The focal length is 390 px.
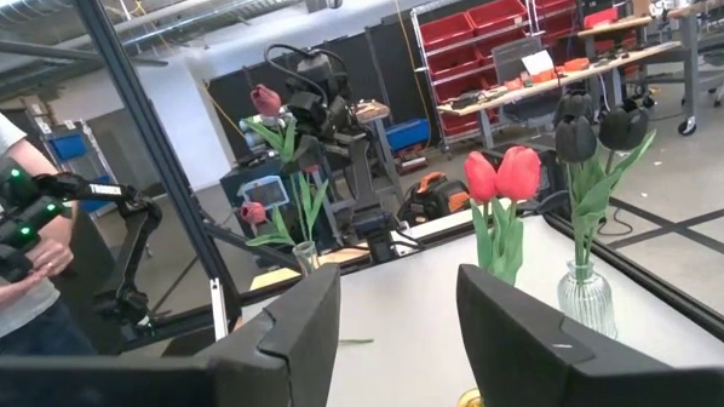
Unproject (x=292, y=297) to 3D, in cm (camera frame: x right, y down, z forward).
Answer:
(-1.4, 1.9, 8.0)

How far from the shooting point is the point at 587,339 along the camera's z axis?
6.5cm

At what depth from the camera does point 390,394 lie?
1.752ft

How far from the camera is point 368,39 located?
176.06 inches

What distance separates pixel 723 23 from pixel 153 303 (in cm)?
528.4

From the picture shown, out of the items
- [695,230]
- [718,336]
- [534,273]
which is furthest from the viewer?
[695,230]

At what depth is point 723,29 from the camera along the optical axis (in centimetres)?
326.3

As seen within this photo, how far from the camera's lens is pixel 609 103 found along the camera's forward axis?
11.102 ft

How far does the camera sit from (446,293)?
710 mm

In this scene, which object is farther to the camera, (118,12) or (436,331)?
(118,12)

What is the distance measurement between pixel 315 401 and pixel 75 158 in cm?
480.7

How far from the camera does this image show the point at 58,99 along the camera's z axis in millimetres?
4812

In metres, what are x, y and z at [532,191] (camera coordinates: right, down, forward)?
(0.147, -0.010, 0.338)

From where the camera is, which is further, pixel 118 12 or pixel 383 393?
pixel 118 12

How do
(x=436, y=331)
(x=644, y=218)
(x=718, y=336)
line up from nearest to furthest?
(x=718, y=336), (x=436, y=331), (x=644, y=218)

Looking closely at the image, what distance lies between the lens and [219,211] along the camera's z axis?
15.705 feet

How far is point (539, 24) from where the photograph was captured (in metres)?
4.201

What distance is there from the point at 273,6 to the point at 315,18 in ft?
1.760

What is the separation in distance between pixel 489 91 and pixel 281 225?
3117mm

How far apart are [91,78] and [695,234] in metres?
5.995

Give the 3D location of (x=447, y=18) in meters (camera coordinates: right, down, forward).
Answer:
(0.916, -1.982, 4.219)

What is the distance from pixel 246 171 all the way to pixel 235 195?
0.206 m

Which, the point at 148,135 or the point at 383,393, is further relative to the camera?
the point at 148,135
